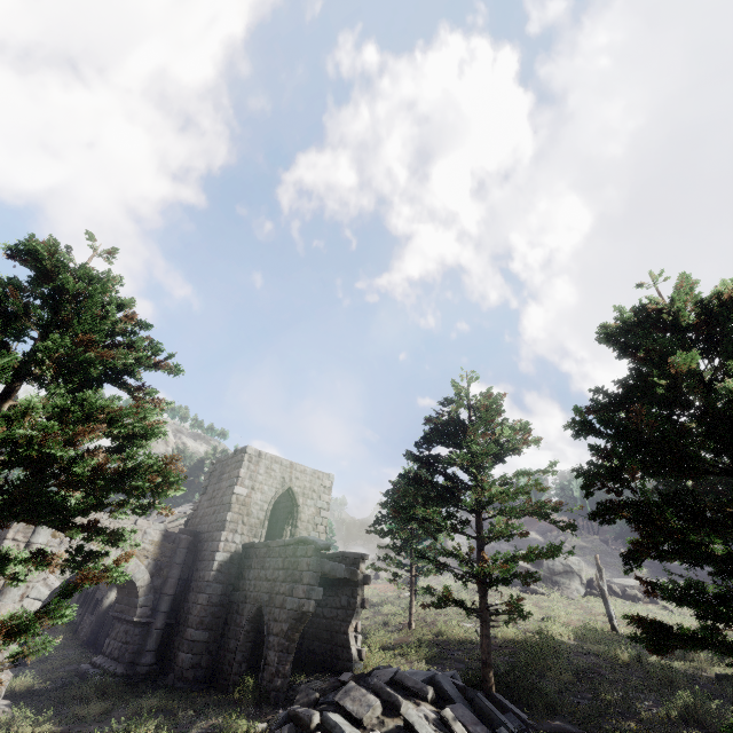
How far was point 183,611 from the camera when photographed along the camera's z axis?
16406mm

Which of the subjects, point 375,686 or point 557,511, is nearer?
point 375,686

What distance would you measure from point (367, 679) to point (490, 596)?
24.7m

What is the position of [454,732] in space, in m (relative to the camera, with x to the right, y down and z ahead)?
(2.07, 8.63, 8.64)

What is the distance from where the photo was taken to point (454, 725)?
28.8 feet

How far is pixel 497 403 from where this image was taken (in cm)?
1441

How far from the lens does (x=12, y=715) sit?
1179cm

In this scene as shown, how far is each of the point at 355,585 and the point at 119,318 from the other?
1389 cm

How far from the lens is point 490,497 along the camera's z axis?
40.4 ft

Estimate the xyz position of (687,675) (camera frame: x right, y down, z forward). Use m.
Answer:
(13.19, 12.67, 15.05)

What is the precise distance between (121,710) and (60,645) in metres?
11.5

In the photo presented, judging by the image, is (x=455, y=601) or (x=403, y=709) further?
(x=455, y=601)

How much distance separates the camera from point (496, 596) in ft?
103

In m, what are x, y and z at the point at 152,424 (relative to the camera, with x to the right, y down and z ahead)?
(-3.91, 1.06, 6.71)

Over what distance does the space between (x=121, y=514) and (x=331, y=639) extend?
1233 centimetres

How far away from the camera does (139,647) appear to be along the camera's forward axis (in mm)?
15523

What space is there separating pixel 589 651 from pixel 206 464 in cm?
4772

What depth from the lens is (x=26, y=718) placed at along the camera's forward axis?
11.8 metres

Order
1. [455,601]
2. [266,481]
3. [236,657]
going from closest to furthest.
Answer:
[455,601] < [236,657] < [266,481]

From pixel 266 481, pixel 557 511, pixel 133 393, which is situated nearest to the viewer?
pixel 133 393

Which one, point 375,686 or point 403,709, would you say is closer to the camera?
point 403,709

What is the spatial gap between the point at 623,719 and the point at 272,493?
15.5m

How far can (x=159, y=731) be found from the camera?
33.0ft
